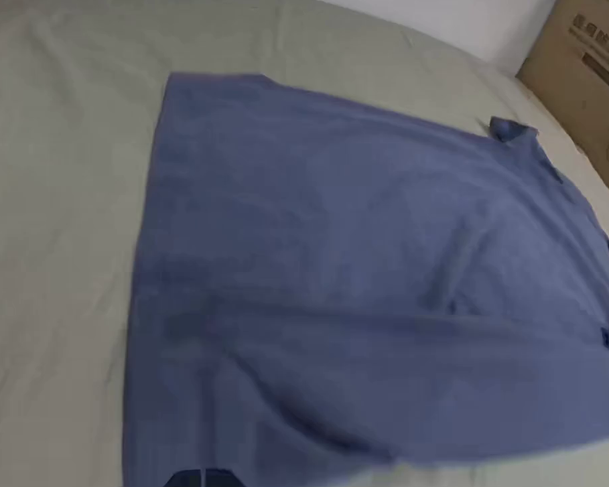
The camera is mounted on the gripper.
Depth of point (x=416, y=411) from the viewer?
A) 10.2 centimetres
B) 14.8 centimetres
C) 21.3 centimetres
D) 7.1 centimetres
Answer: C
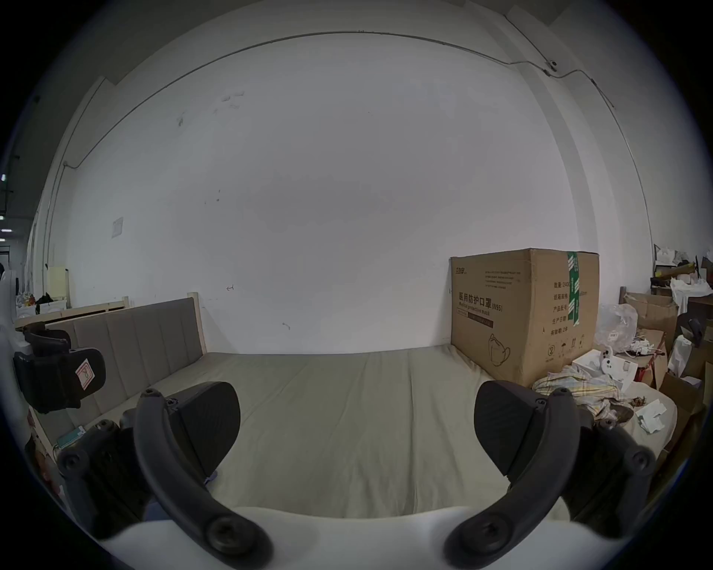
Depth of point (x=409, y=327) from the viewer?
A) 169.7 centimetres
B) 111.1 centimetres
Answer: B
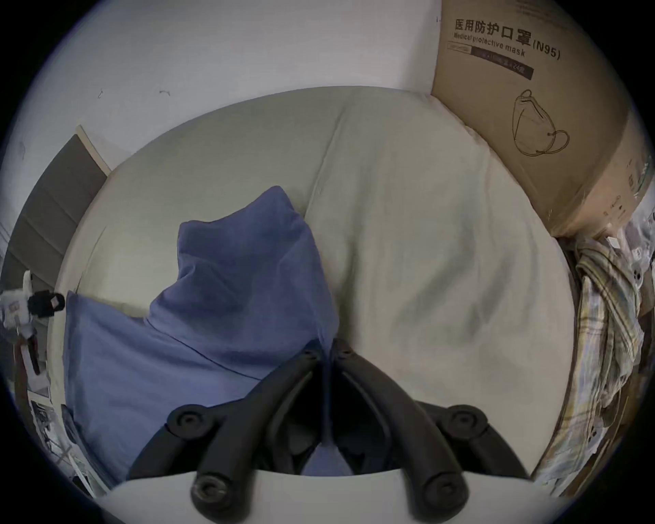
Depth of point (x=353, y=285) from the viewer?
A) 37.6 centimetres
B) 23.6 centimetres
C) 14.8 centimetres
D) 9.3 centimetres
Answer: C
